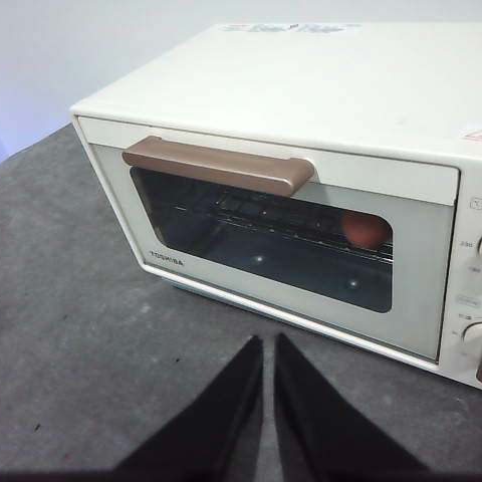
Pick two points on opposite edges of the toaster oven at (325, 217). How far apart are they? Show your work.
Actual span: about 27.0 cm
Endpoints: (325, 25), (325, 334)
Span in pixels = 334 - 25 = 309 px
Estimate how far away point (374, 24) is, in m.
0.393
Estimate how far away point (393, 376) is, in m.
0.360
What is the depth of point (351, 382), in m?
0.362
